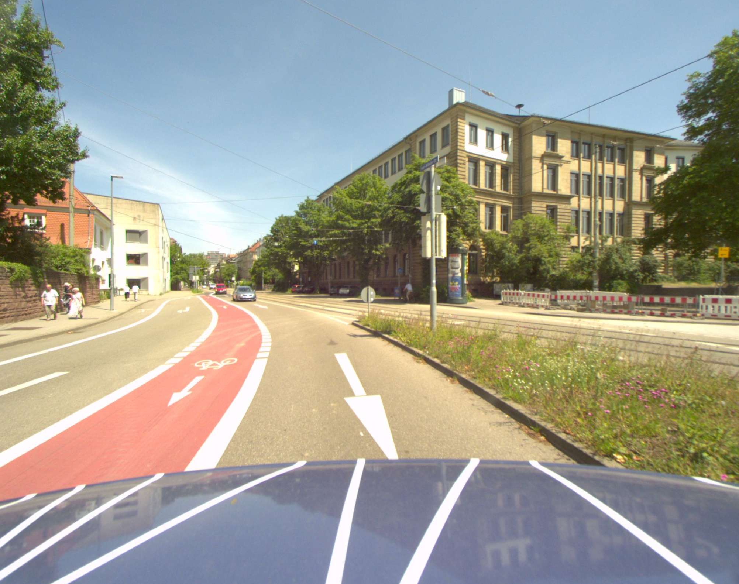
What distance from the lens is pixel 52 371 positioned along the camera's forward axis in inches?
277

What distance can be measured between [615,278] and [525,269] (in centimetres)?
634

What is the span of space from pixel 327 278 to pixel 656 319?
55.2 m

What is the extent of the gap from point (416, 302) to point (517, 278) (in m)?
10.4

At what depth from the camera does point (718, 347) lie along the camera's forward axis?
8852 millimetres

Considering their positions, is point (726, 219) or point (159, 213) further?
point (159, 213)

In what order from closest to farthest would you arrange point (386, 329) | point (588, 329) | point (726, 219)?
point (386, 329)
point (588, 329)
point (726, 219)

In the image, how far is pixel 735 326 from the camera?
46.1 feet

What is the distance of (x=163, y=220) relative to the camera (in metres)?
56.6

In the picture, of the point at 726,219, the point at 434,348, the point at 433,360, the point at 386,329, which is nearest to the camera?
the point at 433,360

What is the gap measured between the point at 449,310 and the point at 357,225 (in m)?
17.7

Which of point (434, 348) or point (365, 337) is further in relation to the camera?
point (365, 337)

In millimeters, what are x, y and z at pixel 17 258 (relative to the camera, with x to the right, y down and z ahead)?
(-19896, -1898, 18456)

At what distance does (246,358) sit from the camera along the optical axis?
7.87 m

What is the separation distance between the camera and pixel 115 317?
18066 mm

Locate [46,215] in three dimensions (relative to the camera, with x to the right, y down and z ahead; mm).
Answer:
(-25928, -6103, 26254)

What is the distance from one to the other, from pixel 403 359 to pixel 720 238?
30.0 metres

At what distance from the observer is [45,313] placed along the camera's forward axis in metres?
14.8

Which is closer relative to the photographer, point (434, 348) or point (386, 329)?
point (434, 348)

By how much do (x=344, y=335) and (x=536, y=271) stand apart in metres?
26.3

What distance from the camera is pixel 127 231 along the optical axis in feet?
155

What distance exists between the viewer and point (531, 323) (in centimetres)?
1411

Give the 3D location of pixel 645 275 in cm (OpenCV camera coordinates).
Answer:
(3127, -188, 3895)
